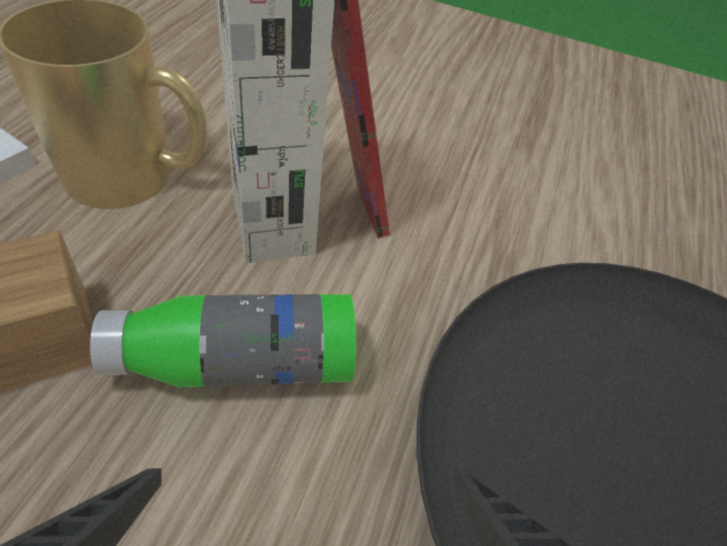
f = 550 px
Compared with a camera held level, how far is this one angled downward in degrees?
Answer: around 49°
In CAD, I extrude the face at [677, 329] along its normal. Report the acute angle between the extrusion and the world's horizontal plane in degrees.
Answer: around 90°
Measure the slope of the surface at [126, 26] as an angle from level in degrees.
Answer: around 90°
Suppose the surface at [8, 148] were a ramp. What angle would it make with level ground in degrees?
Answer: around 0°
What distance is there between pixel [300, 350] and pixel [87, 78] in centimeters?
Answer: around 17.3 centimeters
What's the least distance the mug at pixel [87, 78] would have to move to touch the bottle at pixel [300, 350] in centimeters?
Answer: around 9.8 centimeters
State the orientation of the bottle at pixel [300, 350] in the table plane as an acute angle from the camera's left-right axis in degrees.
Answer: around 6°
